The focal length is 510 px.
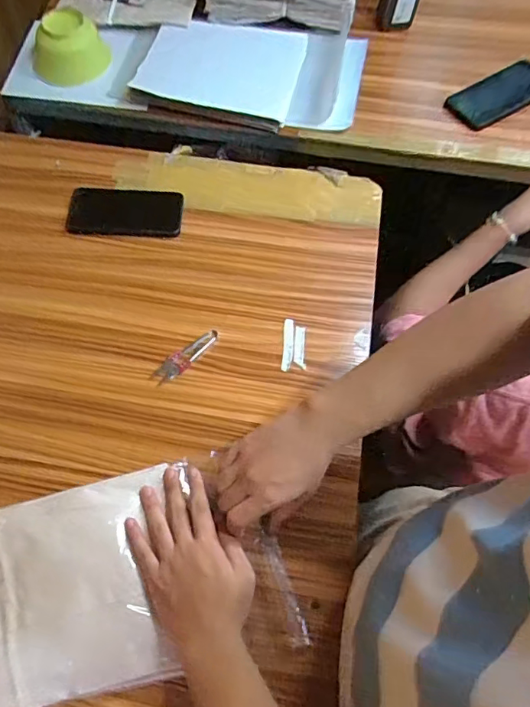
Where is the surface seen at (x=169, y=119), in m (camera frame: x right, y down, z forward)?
(-0.160, -0.375, 0.851)

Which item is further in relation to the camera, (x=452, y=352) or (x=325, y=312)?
(x=325, y=312)

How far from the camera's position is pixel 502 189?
925 mm

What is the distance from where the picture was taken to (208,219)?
2.509ft

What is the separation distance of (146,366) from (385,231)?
0.572m

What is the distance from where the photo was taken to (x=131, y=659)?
0.471m

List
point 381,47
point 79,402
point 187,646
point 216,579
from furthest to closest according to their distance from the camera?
point 381,47
point 79,402
point 216,579
point 187,646

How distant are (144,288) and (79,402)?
186 millimetres

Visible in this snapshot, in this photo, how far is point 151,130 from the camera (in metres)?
0.871

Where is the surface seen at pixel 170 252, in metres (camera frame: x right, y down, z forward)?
(-0.138, -0.142, 0.733)

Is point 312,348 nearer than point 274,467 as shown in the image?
No

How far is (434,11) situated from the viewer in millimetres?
1030

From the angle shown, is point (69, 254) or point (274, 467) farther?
point (69, 254)

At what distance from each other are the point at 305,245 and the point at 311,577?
450 millimetres

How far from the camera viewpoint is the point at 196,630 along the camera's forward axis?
1.514 feet

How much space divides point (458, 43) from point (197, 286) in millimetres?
675

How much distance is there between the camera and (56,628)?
1.514 ft

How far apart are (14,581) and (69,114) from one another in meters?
0.755

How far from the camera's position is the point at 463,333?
46.9cm

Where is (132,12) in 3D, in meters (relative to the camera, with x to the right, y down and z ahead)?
(-0.238, -0.593, 0.928)

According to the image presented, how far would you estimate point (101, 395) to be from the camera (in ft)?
2.042

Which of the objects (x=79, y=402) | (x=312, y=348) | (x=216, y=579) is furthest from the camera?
(x=312, y=348)

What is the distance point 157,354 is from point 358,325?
26.8cm
